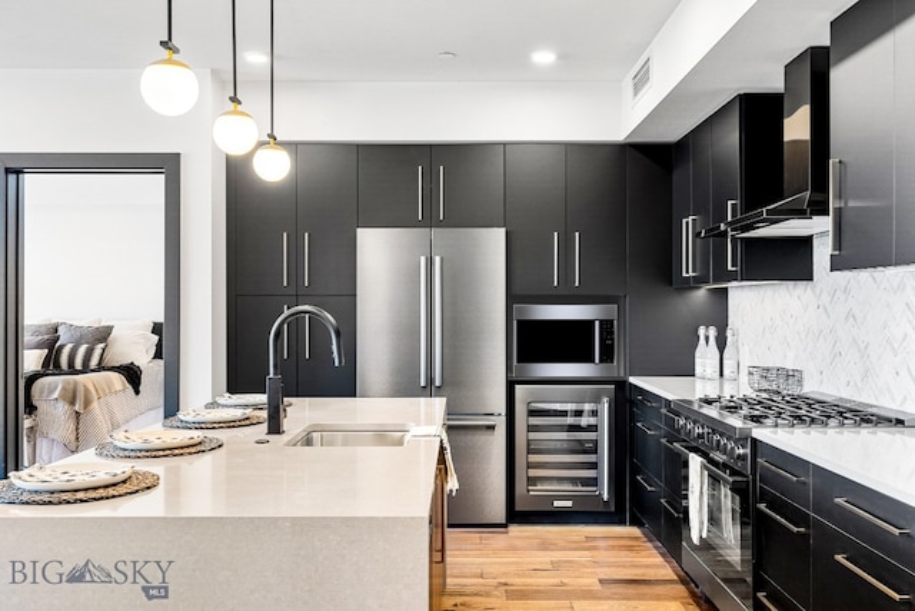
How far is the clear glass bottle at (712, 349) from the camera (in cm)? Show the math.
Opposite edges: (712, 326), (712, 379)
Real span ≈ 29.9 cm
Span in the image = 379 − 326 = 53 px
Focal length ≈ 790 px
Distance = focal length × real span ÷ span in the image = 790 × 29.9 ÷ 53 = 445.7 cm
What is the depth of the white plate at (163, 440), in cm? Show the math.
Opposite edges: (110, 441), (204, 437)
Real span ≈ 27.7 cm
Span in the image = √((204 − 110)² + (441 − 437)²) = 94 px
Distance = focal length × real span ÷ span in the image = 790 × 27.7 ÷ 94 = 232.8 cm
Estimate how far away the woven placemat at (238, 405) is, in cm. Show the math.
Opposite edges: (205, 404), (266, 405)
Real span ≈ 25.1 cm
Span in the image = √((266 − 205)² + (405 − 404)²) = 61 px
Distance = focal length × real span ÷ span in the image = 790 × 25.1 ÷ 61 = 325.1 cm
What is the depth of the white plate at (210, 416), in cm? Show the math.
Opposite edges: (176, 416), (252, 414)
Real span ≈ 27.1 cm
Span in the image = √((252 − 176)² + (416 − 414)²) = 76 px
Distance = focal length × real span ÷ span in the image = 790 × 27.1 ÷ 76 = 281.7 cm
